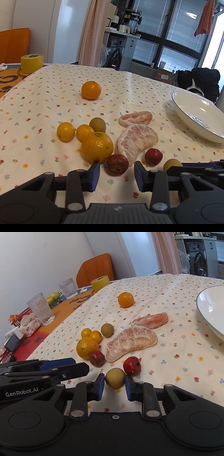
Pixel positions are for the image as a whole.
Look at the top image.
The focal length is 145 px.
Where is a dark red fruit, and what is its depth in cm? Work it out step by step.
Position in the image: (117, 164)
Edge pixels: (108, 157), (124, 173)
Apparent span = √((124 − 108)² + (173 − 157)²) = 23 px
Real span ≈ 2.6 cm
Distance = focal length × real span ÷ apparent span = 145 × 2.6 ÷ 23 = 16.4 cm
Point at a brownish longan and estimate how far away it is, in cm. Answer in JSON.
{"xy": [97, 124], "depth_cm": 20.7}
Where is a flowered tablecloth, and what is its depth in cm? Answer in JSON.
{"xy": [22, 152], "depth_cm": 15.6}
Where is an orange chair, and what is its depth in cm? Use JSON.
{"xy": [10, 44], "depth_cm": 66.9}
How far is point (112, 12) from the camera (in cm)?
127.2
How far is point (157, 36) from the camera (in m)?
2.274
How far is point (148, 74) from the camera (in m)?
2.618
